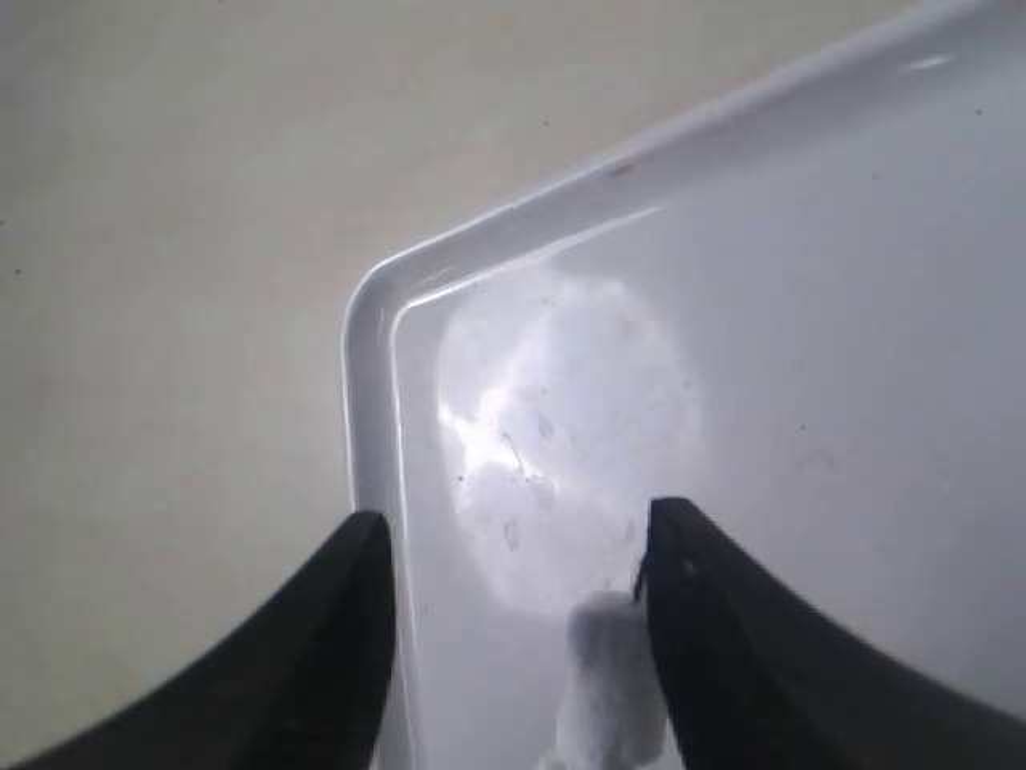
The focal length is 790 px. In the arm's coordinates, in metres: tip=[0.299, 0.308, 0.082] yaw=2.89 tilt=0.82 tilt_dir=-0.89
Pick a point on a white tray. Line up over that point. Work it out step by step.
White tray: pixel (757, 316)
Going straight down, the gripper lands at: (768, 523)
Offset right in the image ≈ -0.003 m
Offset up in the image ≈ 0.051 m
Image right, in the arm's axes = (cos(yaw), sin(yaw)) = (cos(2.89), sin(2.89)) = (-0.969, 0.249)
Image up, in the arm's axes = (-sin(yaw), cos(yaw)) = (-0.249, -0.969)
Move = offset right × image right + offset up × image up = -0.003 × (-0.969, 0.249) + 0.051 × (-0.249, -0.969) = (-0.010, -0.050) m
Target = tip + move = (0.299, 0.308) + (-0.010, -0.050) = (0.289, 0.258) m
Distance to move = √((-0.010)² + (-0.050)²) = 0.051 m
Lined up before moving (within 0.02 m)? 0.051 ≥ 0.02, so no
